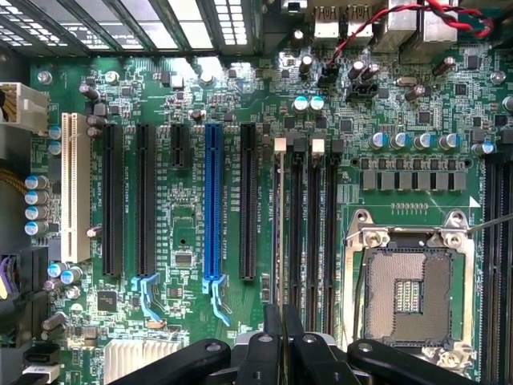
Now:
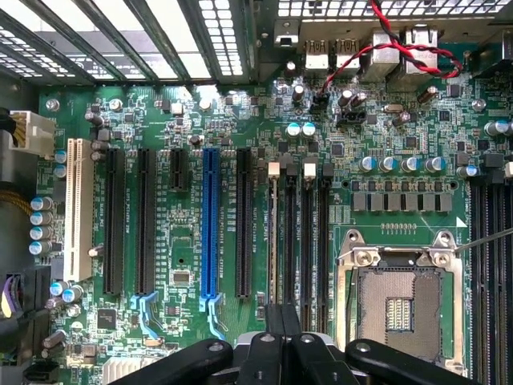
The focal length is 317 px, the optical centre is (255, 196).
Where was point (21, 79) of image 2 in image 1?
[9, 48]
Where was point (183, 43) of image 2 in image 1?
[183, 6]
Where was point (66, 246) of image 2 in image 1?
[63, 226]
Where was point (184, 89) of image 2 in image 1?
[184, 61]
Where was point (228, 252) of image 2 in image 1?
[232, 232]
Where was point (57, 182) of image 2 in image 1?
[52, 160]
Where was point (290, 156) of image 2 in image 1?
[297, 131]
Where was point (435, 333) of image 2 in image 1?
[444, 315]
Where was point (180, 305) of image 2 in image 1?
[183, 287]
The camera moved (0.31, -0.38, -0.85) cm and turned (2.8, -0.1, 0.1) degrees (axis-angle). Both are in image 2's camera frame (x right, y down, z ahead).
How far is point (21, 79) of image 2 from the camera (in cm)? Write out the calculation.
Same point in image 1: (9, 48)
Lens distortion: small
Corrected for the turn = (9, 48) rotated by (-2.8, 0.1, -0.1) degrees = (15, 67)
Shift in y = 67 - 79 = -12 px
Pixels from centre = 67 - 196 = -129 px
Depth = (focal length * move down - pixels from centre * move ahead) / shift = (317 * (-0.38) - (-129) * (-0.85)) / (-12) = (-120.46 - 109.65) / (-12) = -230.11 / (-12) = 19.2 cm
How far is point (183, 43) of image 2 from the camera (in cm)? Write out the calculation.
Same point in image 1: (183, 6)
Lens distortion: small
Corrected for the turn = (183, 6) rotated by (-2.8, 0.1, -0.1) degrees = (185, 27)
Shift in y = 27 - 43 = -16 px
Pixels from centre = 27 - 196 = -169 px
Depth = (focal length * move down - pixels from centre * move ahead) / shift = (317 * (-0.38) - (-169) * (-0.85)) / (-16) = (-120.46 - 143.65) / (-16) = -264.11 / (-16) = 16.5 cm
